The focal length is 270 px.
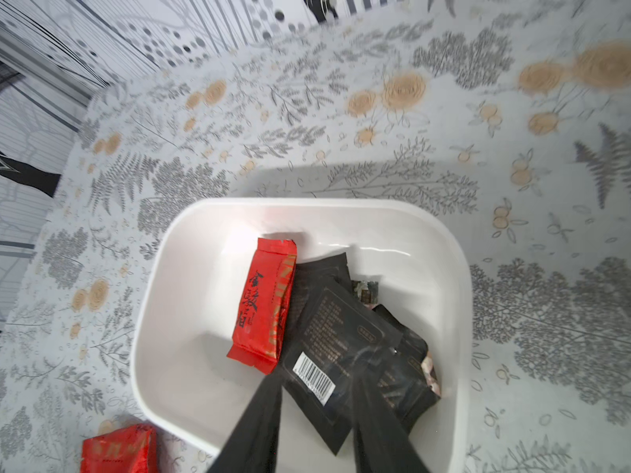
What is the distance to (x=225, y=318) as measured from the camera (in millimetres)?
270

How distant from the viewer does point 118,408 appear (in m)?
0.298

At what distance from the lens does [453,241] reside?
14.9 cm

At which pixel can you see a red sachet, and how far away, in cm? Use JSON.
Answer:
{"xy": [116, 449], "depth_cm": 25.6}

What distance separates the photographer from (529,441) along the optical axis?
0.164 m

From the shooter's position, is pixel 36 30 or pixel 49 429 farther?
pixel 36 30

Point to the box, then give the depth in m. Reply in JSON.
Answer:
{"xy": [187, 389], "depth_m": 0.226}

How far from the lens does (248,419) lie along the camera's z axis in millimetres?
70

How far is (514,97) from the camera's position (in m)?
0.218

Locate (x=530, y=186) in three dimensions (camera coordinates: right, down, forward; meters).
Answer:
(0.160, -0.035, 0.198)

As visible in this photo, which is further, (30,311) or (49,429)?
(30,311)

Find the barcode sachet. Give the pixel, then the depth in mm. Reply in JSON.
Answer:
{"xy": [335, 327], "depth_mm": 201}

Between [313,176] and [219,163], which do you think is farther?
[219,163]

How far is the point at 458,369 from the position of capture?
134 millimetres

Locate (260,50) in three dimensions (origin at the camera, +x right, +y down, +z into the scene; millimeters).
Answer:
(-75, -235, 360)

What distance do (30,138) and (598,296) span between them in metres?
0.818

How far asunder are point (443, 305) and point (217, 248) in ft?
0.707

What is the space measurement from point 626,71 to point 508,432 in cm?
25.3

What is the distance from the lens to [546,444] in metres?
0.161

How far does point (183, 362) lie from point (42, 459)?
26.5 cm
